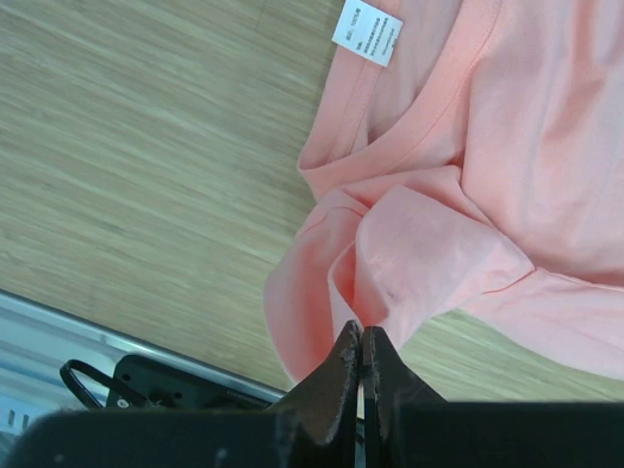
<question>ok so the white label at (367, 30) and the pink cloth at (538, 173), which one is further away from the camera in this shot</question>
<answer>The pink cloth.</answer>
